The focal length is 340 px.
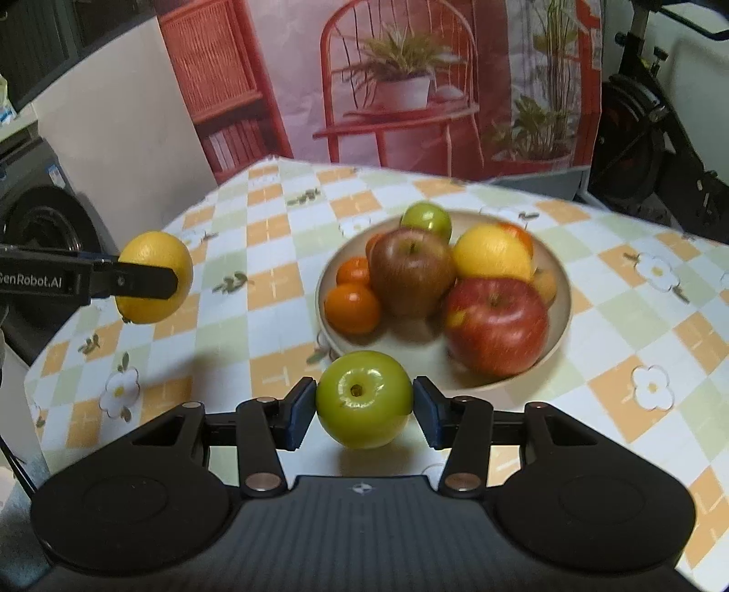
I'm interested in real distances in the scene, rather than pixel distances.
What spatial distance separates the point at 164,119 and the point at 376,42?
0.739 metres

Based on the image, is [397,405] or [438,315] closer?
[397,405]

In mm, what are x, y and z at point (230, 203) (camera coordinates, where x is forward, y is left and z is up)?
(484, 204, 151)

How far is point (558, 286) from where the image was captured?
0.232m

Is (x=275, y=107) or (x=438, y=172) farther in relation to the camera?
(x=438, y=172)

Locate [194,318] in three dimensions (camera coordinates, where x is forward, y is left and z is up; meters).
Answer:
(0.309, 0.167, -0.018)

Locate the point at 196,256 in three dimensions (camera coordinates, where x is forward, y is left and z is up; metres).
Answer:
(0.391, 0.210, 0.056)

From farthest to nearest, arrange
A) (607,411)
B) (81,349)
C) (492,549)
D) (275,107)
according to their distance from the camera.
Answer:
(275,107) > (81,349) > (607,411) > (492,549)

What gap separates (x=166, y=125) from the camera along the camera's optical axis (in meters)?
0.895

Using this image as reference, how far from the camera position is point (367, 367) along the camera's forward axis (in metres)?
0.130

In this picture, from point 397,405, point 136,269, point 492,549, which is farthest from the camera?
point 136,269

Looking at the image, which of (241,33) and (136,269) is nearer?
(136,269)

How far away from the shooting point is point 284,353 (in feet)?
0.852

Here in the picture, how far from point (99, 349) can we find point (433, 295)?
0.365 meters

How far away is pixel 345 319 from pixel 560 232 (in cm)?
24.7

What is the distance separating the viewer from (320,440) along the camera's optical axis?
0.666ft

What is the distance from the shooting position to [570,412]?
0.591 feet

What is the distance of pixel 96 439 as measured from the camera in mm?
218

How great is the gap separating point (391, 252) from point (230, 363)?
156mm

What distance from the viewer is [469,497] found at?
52 millimetres

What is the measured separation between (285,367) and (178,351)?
0.116 metres

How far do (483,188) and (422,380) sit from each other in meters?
0.347

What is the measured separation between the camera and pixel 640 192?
0.872 metres
